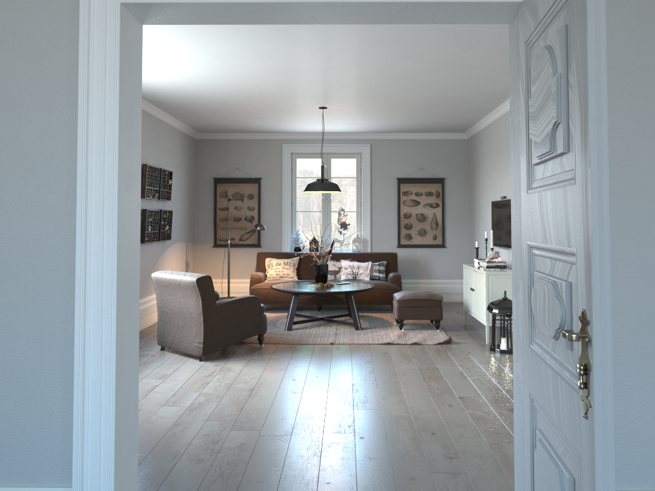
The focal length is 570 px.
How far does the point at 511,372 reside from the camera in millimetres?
4886

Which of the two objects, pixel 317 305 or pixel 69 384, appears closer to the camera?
pixel 69 384

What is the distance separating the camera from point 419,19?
2134 millimetres

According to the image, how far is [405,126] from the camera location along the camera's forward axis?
27.8 ft

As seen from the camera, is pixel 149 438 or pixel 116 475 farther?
pixel 149 438

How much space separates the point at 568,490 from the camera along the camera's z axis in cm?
151

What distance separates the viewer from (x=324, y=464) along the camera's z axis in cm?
307

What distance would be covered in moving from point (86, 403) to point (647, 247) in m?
2.05

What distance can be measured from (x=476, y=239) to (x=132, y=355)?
716cm

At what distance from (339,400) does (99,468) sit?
234cm

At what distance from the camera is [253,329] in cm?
570

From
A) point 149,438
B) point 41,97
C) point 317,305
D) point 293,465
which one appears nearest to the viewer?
point 41,97

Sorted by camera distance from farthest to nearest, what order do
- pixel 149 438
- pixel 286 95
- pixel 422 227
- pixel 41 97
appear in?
pixel 422 227 > pixel 286 95 > pixel 149 438 > pixel 41 97

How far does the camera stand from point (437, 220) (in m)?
9.13

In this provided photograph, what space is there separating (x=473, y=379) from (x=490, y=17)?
10.8 ft

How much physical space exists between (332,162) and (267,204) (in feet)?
4.15

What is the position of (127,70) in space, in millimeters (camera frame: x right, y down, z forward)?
(-731, -629, 2076)

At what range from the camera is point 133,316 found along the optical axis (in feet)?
7.16

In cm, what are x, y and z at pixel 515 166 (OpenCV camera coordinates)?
(70, -28, 212)

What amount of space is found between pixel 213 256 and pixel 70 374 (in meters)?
7.33

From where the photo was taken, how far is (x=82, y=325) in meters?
2.00

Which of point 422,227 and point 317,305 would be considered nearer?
point 317,305

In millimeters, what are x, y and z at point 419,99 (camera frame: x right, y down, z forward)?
(1071, -1650, 6571)
